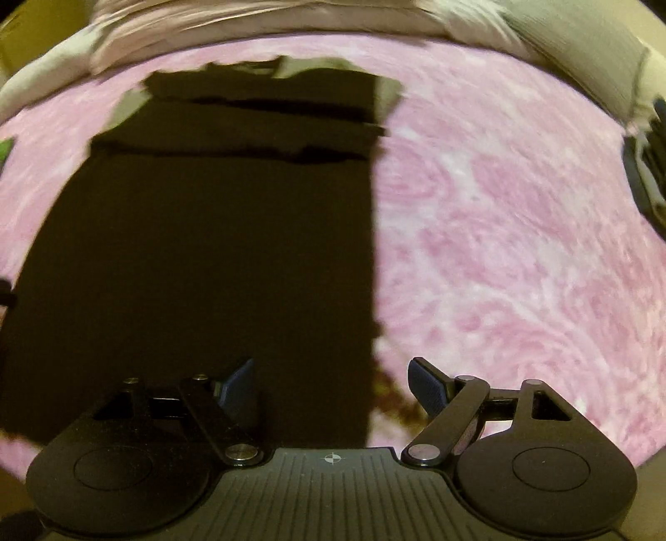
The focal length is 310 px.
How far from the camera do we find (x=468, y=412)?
2.86 inches

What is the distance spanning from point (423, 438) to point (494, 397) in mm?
36

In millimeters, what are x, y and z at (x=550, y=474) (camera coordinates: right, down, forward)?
(43, 37, 42)

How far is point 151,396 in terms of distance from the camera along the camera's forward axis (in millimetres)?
78

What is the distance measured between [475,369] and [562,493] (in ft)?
0.487

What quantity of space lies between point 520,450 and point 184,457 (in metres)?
0.071

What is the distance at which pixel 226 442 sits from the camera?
59 millimetres

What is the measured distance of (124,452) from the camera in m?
0.049

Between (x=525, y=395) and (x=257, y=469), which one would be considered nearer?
(x=257, y=469)

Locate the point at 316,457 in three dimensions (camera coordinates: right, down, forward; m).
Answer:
(-0.004, 0.034, 0.056)

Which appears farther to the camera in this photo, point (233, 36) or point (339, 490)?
point (233, 36)

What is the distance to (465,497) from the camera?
0.143ft

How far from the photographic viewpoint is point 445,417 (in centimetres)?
7.1

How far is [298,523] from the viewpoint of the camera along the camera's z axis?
0.040m

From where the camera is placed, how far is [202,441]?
0.200 ft

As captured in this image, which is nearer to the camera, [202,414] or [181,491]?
[181,491]

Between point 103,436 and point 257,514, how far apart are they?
0.044 meters
